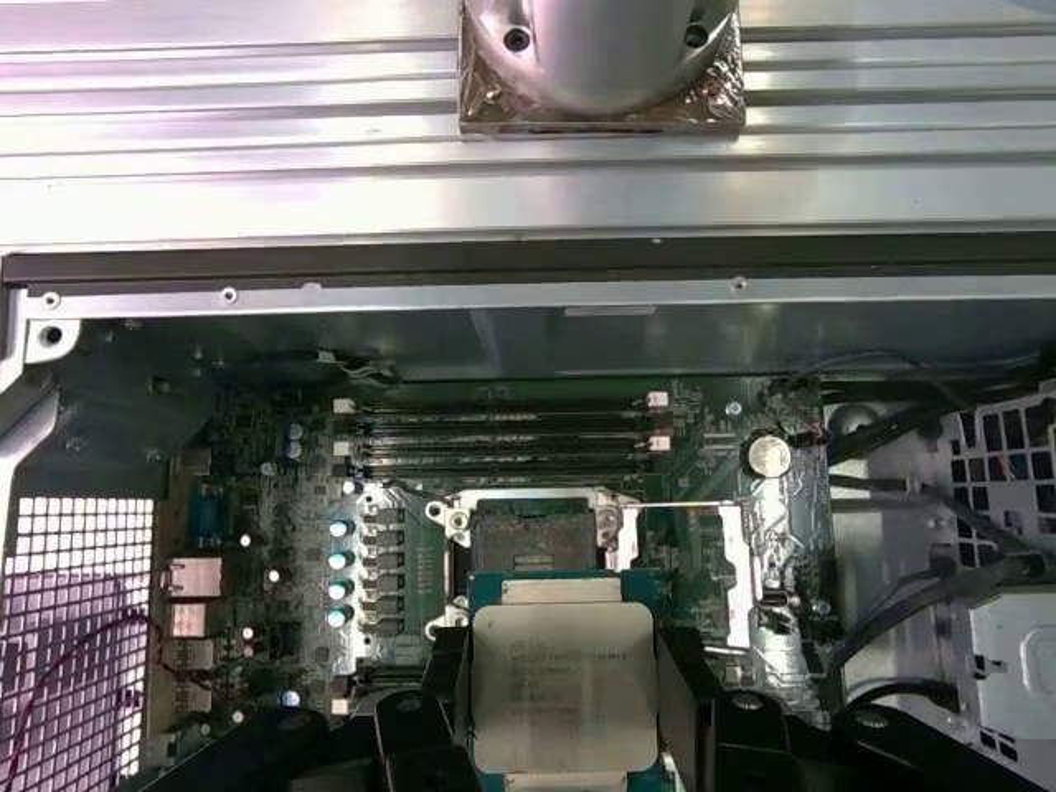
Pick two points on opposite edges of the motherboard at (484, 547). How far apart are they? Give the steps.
Actual size ≈ 30.4 cm
Edges: (187, 547), (832, 547)
Size in pixels = 832 - 187 = 645 px
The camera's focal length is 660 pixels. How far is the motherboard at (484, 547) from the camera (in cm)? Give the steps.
Distance from the camera = focal length · actual size / size in pixels = 660 · 30.4 / 645 = 31.1 cm
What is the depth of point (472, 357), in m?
0.289
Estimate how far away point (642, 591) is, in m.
0.159
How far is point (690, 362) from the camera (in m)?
0.299
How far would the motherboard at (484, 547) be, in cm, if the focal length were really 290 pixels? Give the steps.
Distance from the camera = focal length · actual size / size in pixels = 290 · 30.4 / 645 = 13.7 cm
